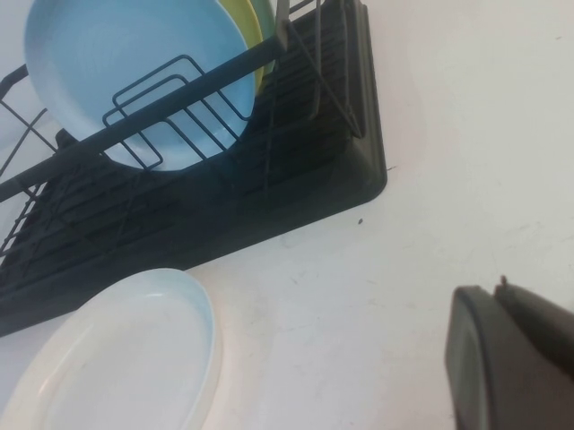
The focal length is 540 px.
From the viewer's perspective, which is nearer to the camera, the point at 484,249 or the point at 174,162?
the point at 484,249

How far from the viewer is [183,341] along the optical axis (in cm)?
37.6

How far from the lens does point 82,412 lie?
38.4cm

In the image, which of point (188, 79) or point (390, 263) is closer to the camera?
point (390, 263)

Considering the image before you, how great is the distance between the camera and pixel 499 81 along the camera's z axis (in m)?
0.38

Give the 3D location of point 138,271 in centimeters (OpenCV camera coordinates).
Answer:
(-11.6, 4.2, 44.6)

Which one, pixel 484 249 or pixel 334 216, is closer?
pixel 484 249

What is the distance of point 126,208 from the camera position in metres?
0.49

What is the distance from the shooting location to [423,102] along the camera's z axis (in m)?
0.40

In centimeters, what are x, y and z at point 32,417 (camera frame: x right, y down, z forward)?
(-18.3, 14.6, 40.5)

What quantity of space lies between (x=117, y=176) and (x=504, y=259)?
15.21 inches

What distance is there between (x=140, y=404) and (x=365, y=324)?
16.3cm

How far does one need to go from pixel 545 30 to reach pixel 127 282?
36.2 cm

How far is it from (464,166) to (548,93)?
71 millimetres

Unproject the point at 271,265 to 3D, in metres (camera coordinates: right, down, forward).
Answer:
(-0.006, 0.032, 0.383)

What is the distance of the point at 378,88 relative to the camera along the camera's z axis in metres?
0.45

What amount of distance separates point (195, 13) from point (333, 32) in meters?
0.15

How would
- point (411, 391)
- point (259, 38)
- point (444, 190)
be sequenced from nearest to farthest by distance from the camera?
point (411, 391), point (444, 190), point (259, 38)

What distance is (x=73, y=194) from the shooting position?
565 millimetres

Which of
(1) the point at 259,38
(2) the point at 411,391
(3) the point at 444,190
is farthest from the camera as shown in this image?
(1) the point at 259,38

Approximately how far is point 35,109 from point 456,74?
59.5 cm

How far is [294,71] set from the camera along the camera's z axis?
519 millimetres

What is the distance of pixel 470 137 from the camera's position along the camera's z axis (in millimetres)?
355
